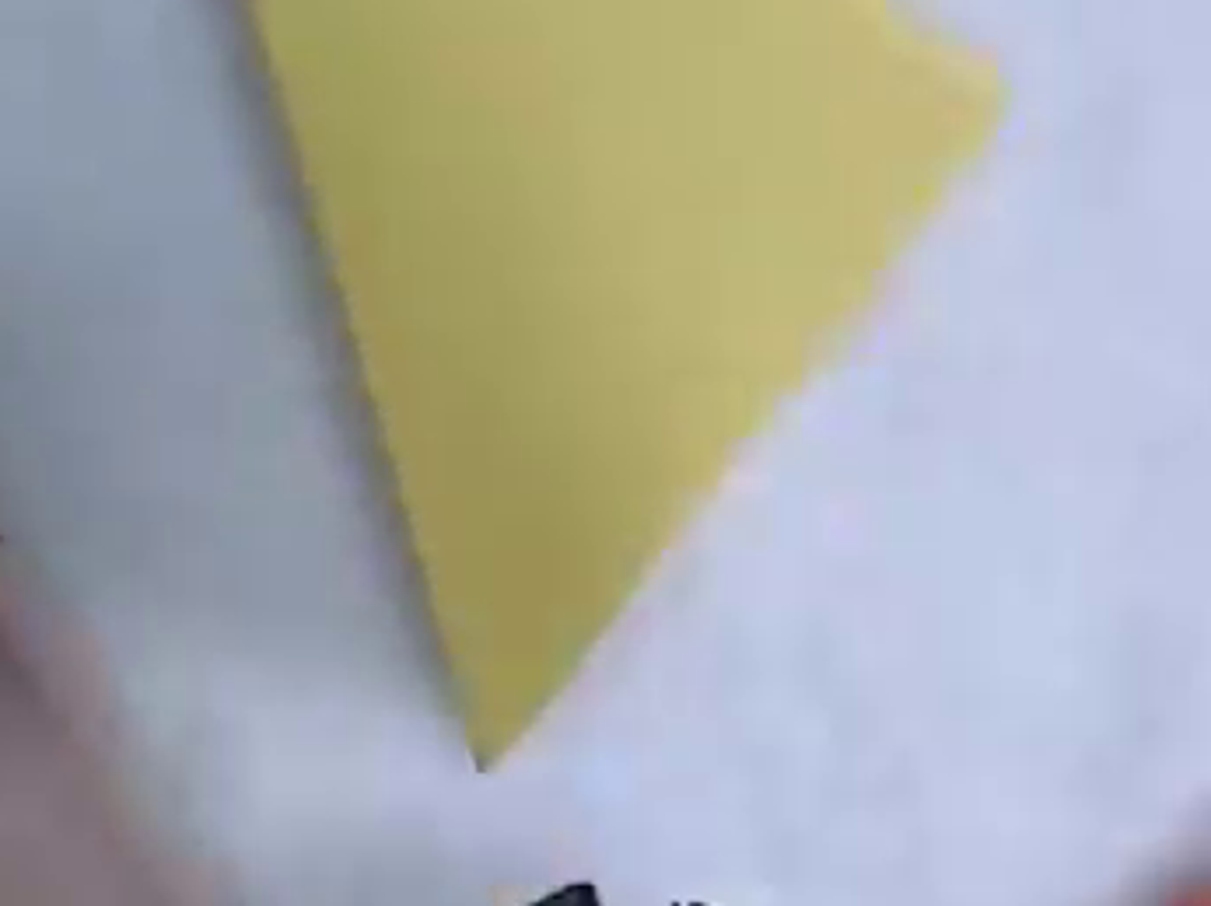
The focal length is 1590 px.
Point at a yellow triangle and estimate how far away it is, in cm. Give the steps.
Location: (575, 211)
Edges: (347, 319), (999, 118)
Span in pixels = √((999 − 347)² + (319 − 118)²) = 682 px
Real span ≈ 5.5 cm
Distance = focal length × real span / span in pixels = 1590 × 5.5 / 682 = 12.8 cm
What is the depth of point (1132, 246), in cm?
12.8
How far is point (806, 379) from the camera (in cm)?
13.5
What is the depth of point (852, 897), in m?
0.163
